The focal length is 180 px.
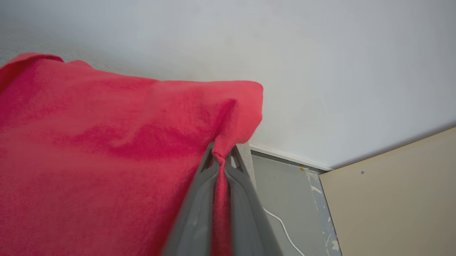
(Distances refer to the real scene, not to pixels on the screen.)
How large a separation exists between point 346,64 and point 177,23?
348 millimetres

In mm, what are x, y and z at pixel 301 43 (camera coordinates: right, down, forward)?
(138, -185, 325)

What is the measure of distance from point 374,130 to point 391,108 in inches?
4.94

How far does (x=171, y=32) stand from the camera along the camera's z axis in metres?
0.30

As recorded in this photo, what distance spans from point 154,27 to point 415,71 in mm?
585

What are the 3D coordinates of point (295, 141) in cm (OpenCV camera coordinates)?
(23.3, 0.3, 59.8)

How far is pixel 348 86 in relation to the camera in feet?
1.35

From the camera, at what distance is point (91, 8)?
262mm

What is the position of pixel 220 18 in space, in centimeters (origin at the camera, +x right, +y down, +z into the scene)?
(-1.4, -20.4, 28.5)

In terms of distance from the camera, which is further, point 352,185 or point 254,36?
point 352,185

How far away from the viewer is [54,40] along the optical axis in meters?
0.29

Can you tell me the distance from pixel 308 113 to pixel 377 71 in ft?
0.57

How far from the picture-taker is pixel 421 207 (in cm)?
59.3

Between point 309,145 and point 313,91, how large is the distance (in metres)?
0.27

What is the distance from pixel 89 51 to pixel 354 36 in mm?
500

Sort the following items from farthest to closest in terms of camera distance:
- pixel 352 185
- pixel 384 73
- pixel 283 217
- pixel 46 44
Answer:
1. pixel 352 185
2. pixel 283 217
3. pixel 384 73
4. pixel 46 44

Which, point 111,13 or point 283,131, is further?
point 283,131

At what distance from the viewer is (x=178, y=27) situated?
0.29 metres

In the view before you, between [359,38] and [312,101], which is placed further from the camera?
[312,101]

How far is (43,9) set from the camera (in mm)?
253

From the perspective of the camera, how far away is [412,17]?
289 millimetres

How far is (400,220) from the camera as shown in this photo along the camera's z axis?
0.61 meters

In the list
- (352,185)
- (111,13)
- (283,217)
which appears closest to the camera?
(111,13)
